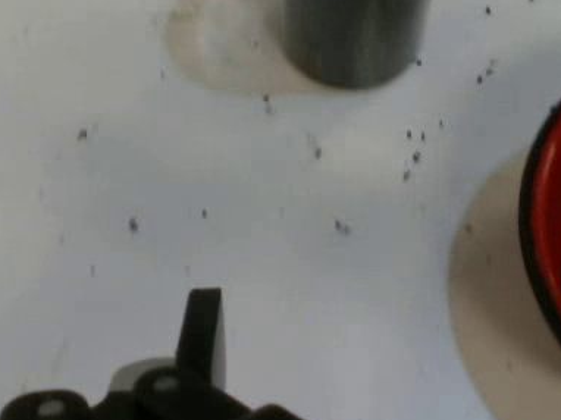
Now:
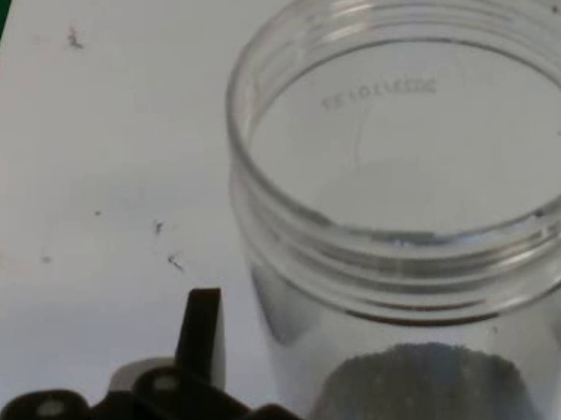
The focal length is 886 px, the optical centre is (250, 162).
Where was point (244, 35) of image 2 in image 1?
out of view
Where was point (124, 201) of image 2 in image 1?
out of view
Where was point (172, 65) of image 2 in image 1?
out of view
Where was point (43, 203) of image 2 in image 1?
out of view
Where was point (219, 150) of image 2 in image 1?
out of view
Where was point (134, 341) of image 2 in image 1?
out of view
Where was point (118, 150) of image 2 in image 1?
out of view
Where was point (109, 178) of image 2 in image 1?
out of view
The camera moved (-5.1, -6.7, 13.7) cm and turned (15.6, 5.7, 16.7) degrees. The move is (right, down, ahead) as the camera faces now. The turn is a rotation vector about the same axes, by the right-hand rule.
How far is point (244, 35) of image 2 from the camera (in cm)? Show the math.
In image 1: out of view, so can't triangulate
Depth by eye ≈ 42.8 cm
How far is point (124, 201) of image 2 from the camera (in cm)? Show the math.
In image 1: out of view, so can't triangulate
Depth by eye ≈ 37.0 cm
